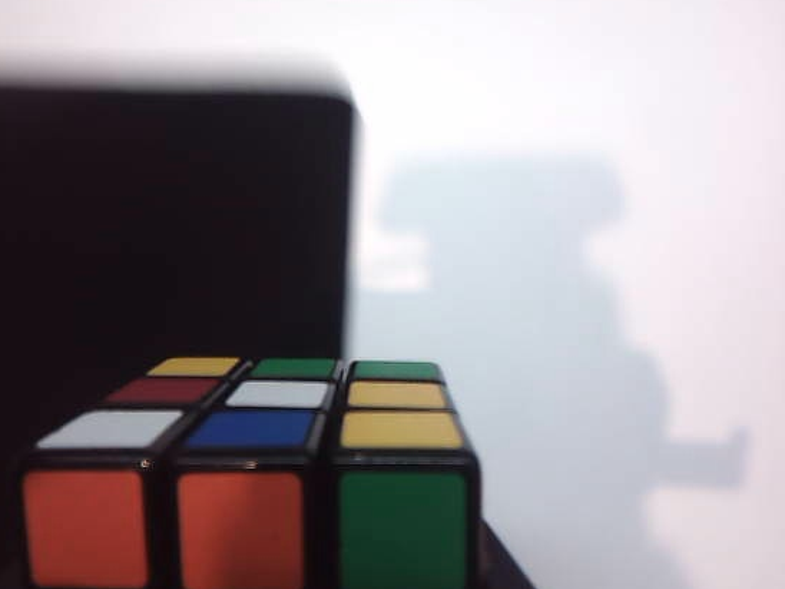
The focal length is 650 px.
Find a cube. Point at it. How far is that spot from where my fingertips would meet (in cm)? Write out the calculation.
Where the fingertips would meet: pixel (273, 539), depth ≈ 9.6 cm
Cube: pixel (92, 482), depth ≈ 7.8 cm
Ahead = object depth - fingertip depth = 7.8 - 9.6 = -1.8 cm
Right of the fingertips ≈ -2.0 cm
Down from the fingertips ≈ -1.4 cm
Total distance = sqrt(ahead^2 + right^2 + down^2) = sqrt((-1.8)^2 + (-2.0)^2 + (-1.4)^2) = 3.0 cm
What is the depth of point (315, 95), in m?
0.253
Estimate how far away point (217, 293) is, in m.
0.257
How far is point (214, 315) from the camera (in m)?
0.257
